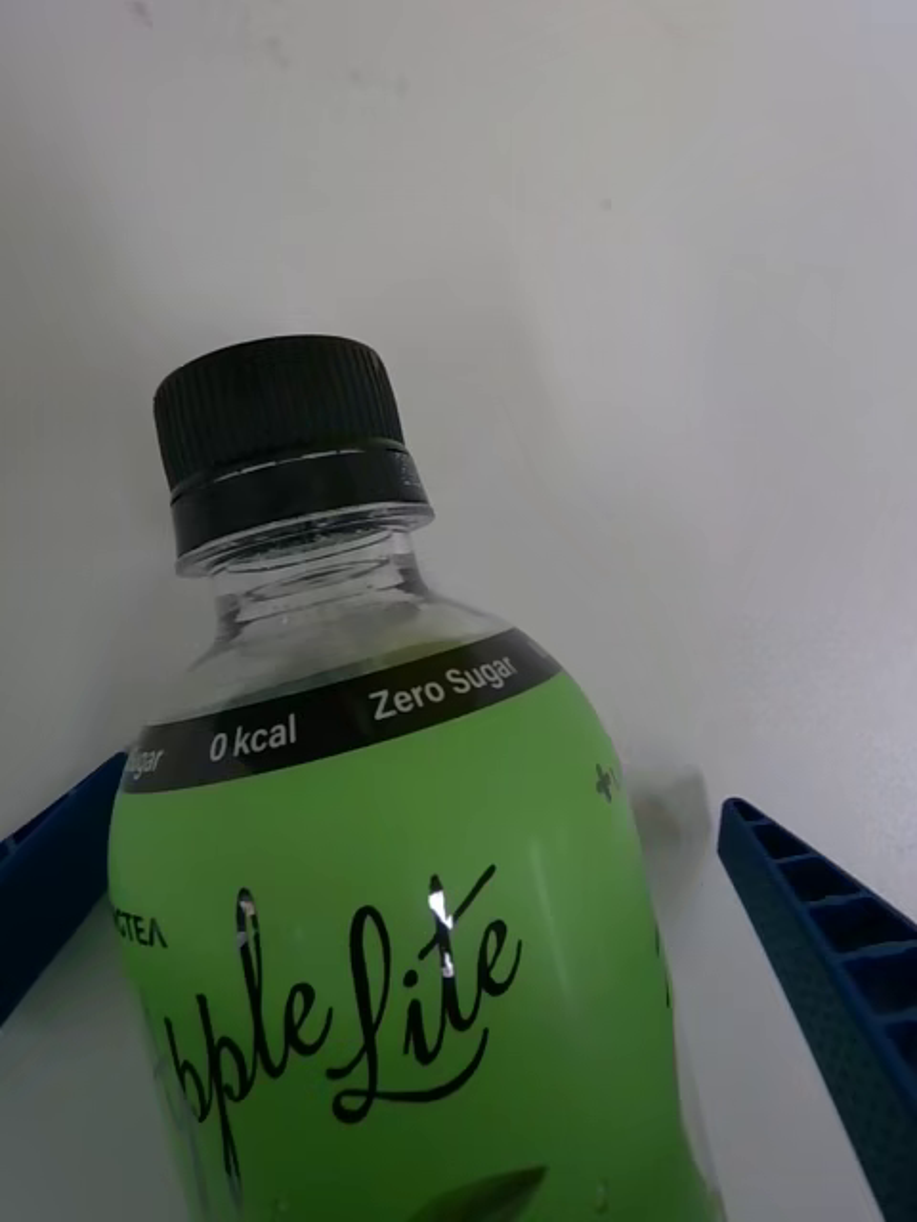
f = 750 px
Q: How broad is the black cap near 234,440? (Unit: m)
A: 0.029 metres
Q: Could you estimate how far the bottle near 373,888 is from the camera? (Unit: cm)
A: 6.6 centimetres
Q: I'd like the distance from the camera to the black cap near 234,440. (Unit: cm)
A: 8.4 centimetres
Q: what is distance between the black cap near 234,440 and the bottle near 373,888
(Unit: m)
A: 0.051 metres
